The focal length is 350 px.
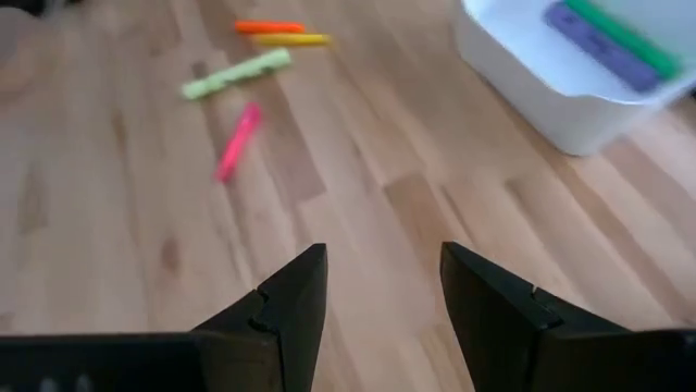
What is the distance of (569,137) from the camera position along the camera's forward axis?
0.276 metres

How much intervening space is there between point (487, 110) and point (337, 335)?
0.779 feet

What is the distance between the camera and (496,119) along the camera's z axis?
32.0 centimetres

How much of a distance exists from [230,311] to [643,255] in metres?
0.304

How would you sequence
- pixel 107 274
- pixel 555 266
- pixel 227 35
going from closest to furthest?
pixel 555 266, pixel 107 274, pixel 227 35

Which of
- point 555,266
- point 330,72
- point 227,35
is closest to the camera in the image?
point 555,266

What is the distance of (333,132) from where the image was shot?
1.120 feet

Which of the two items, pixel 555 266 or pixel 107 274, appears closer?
pixel 555 266

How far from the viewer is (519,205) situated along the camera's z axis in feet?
0.933

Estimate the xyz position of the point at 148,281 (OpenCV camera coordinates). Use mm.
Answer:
(-181, 76, 306)

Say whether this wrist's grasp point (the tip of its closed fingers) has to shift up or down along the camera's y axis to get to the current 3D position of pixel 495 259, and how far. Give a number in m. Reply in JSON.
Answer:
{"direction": "down", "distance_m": 0.031}

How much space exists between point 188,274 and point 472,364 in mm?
280

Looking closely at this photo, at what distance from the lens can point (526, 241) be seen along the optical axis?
10.73 inches

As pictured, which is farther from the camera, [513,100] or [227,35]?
[227,35]

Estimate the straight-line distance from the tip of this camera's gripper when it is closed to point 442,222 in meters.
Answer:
0.190

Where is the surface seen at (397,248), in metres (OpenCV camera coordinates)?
(0.035, 0.043, 0.285)

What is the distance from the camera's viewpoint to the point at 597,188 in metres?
0.280

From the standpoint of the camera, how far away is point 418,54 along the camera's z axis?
365 millimetres

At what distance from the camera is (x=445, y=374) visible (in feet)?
0.801

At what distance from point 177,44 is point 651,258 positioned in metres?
0.523

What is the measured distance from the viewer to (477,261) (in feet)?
0.292

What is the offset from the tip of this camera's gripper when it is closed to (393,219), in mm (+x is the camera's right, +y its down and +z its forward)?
(22, 2, 187)

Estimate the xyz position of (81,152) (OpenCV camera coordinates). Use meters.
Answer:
(-0.299, -0.046, 0.379)

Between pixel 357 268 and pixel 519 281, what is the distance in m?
0.213

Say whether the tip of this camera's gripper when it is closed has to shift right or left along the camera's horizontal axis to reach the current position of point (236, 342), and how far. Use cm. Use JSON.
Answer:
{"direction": "left", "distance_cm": 2.6}

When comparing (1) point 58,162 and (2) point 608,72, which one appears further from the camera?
(1) point 58,162

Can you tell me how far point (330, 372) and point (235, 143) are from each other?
0.224 meters
